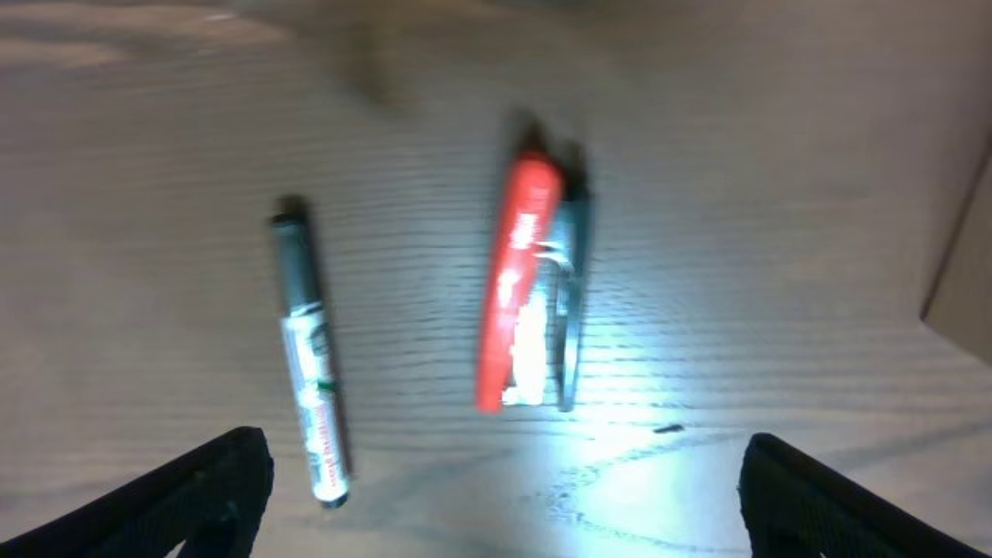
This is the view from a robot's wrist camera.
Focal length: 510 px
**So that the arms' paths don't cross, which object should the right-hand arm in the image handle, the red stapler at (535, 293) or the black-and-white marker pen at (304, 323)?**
The red stapler

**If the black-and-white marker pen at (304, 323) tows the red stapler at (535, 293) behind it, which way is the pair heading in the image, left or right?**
Left

